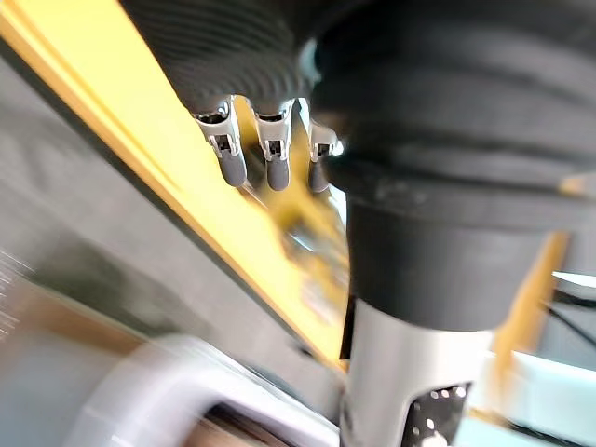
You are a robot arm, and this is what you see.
Which one is less deep in the scene, pixel column 379, row 190 or pixel column 35, row 191? Tell me briefly.
=> Pixel column 379, row 190 is closest.
Quick one: pixel column 30, row 202 nearer the lens than pixel column 480, row 250? (Y/N)
=> N.
Do you think pixel column 578, row 183 or pixel column 196, row 102 is closer to the camera? Tell me briefly.
=> Pixel column 578, row 183 is closer to the camera.
How much distance separates the camera from pixel column 363, row 402? Tell me briefly.
=> It's 74 millimeters away.
Report the point-to-point distance between pixel column 30, row 202 and pixel column 480, row 250. Tell me briefly.
=> They're about 661 millimeters apart.
